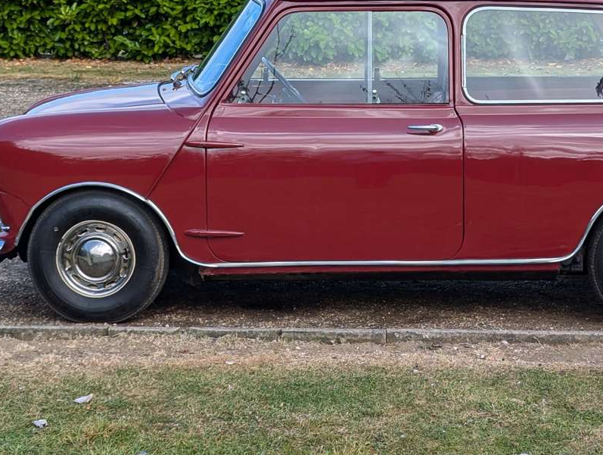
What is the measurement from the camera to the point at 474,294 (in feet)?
23.2

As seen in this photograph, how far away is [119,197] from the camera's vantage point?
6.28 metres

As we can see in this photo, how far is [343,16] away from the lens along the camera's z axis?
20.7 feet

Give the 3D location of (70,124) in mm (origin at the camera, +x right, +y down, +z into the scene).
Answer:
(-1126, -504, 6301)

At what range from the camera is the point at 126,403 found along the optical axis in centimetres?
532

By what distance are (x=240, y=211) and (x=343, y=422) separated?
1.50 metres

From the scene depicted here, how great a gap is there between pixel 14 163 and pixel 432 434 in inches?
101

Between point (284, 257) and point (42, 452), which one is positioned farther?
point (284, 257)

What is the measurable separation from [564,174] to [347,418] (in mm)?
1788

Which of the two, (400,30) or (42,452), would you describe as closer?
(42,452)

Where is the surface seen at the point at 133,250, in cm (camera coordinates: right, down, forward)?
(-82, 11, 632)

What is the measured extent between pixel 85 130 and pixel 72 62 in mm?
11870

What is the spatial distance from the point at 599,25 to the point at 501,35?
49 centimetres

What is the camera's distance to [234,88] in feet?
20.6

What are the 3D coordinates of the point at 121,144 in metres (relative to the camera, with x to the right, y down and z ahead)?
(-0.87, -0.40, 6.22)

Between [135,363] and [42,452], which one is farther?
[135,363]

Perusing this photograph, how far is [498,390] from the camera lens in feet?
17.8

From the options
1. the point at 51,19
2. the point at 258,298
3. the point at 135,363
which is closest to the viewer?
the point at 135,363

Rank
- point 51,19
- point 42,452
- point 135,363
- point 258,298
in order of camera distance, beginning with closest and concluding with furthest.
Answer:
1. point 42,452
2. point 135,363
3. point 258,298
4. point 51,19

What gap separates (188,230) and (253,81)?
2.61 feet

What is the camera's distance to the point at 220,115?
246 inches

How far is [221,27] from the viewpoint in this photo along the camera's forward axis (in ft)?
57.6

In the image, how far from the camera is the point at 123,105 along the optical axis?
6492 mm
